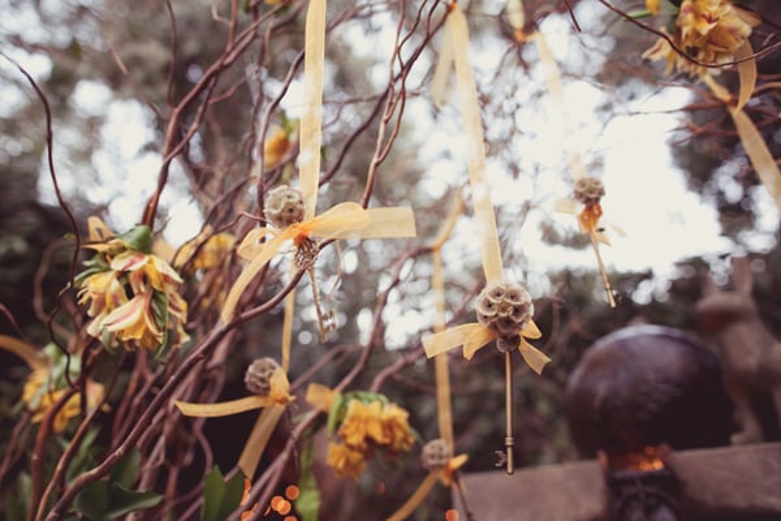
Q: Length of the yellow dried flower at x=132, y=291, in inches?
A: 3.5
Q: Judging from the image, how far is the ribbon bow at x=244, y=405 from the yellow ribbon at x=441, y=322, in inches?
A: 8.8
